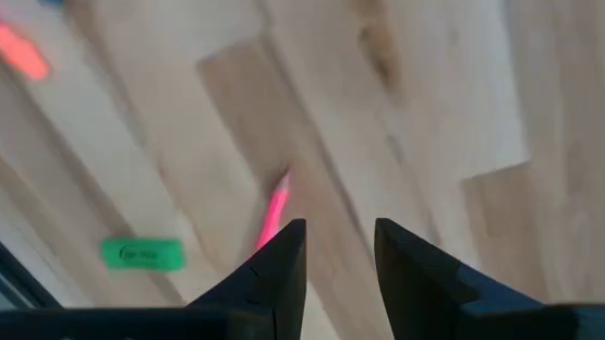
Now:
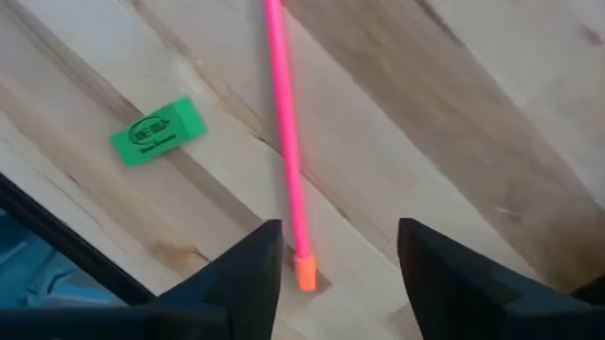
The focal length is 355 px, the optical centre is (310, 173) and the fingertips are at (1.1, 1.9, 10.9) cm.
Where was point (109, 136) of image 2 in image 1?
[100, 240]
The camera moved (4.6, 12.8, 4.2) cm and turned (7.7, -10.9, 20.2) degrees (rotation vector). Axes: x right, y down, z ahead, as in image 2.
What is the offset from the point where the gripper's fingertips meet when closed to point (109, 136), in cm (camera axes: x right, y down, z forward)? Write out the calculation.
Match in image 1: (100, 240)
Lens distortion: small
Without the rotation = (100, 240) rotated by (-7.7, 10.9, -20.2) degrees = (216, 338)
Disparity in y = 338 − 136 = 202 px
Pixels from centre = 338 − 173 = 165 px
Depth = (focal length × move down − pixels from centre × move ahead) ÷ disparity = (355 × 12.8 − 165 × 4.2) ÷ 202 = (4544 − 693) ÷ 202 = 3851 ÷ 202 = 19.1 cm
Right of the camera = (x − centre x) × depth ÷ focal length = (109 − 310) × 19.1 ÷ 355 = -10.8 cm
Down from the camera = (y − centre y) × depth ÷ focal length = (136 − 173) × 19.1 ÷ 355 = -2.0 cm
Offset = (right, down, depth) − fingertips = (-10.8, -2.0, 19.1) − (1.1, 1.9, 10.9) = (-11.9, -3.9, 8.2) cm
Between the fingers? no
